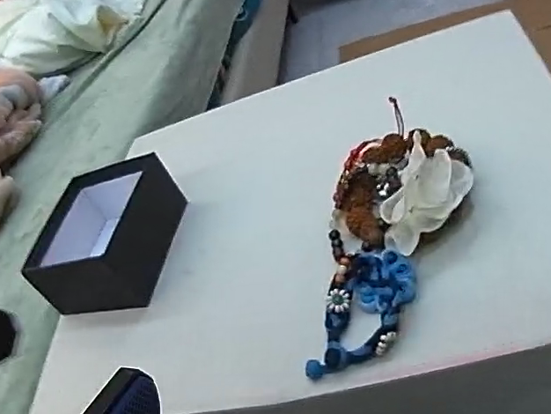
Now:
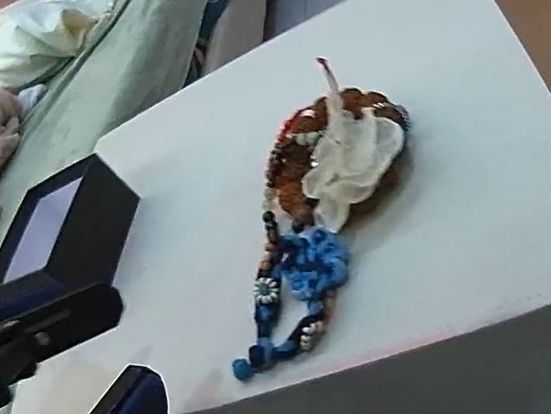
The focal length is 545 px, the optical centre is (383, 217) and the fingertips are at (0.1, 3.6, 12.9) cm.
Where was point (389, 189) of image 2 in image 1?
[453, 223]
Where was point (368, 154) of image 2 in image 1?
[442, 190]
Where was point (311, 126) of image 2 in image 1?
[379, 158]
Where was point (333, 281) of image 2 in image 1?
[404, 298]
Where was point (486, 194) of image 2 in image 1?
[541, 235]
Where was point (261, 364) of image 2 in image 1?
[335, 365]
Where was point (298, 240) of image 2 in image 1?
[372, 258]
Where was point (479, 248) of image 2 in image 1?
[537, 281]
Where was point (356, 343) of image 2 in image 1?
[426, 353]
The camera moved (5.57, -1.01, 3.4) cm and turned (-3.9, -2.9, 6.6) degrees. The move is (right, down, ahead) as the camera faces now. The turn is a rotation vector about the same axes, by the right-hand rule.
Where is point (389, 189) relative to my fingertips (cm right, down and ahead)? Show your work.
Match in image 1: (453, 223)
Lens distortion: small
Corrected for the turn = (453, 223) rotated by (3.9, 2.9, -6.6) degrees = (479, 176)
Shift in x = 479 - 389 = 90 px
Pixels from centre = 479 - 383 = 96 px
Depth = (focal length * move right - pixels from centre * move ahead) / shift = (545 * 5.57 - 96 * 3.4) / 90 = (3035.65 - 326.4) / 90 = 2709.25 / 90 = 30.1 cm
Right of the camera = (x - centre x) * depth / focal length = (389 - 383) * 30.1 / 545 = 0.3 cm
Down from the camera = (y - centre y) * depth / focal length = (189 - 217) * 30.1 / 545 = -1.5 cm
From the fingertips = (right, down, depth) - fingertips = (0.3, -1.5, 30.1) - (0.1, 3.6, 12.9) = (0.2, -5.1, 17.2) cm
Would closing now pinch that exact spot? no
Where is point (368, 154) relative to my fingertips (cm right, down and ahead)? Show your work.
Match in image 1: (442, 190)
Lens distortion: small
Corrected for the turn = (442, 190) rotated by (3.9, 2.9, -6.6) degrees = (465, 144)
Shift in x = 465 - 368 = 97 px
Pixels from centre = 465 - 383 = 82 px
Depth = (focal length * move right - pixels from centre * move ahead) / shift = (545 * 5.57 - 82 * 3.4) / 97 = (3035.65 - 278.8) / 97 = 2756.85 / 97 = 28.4 cm
Right of the camera = (x - centre x) * depth / focal length = (368 - 383) * 28.4 / 545 = -0.8 cm
Down from the camera = (y - centre y) * depth / focal length = (154 - 217) * 28.4 / 545 = -3.3 cm
From the fingertips = (right, down, depth) - fingertips = (-0.8, -3.3, 28.4) - (0.1, 3.6, 12.9) = (-0.9, -6.9, 15.5) cm
Would closing now pinch that exact spot? no
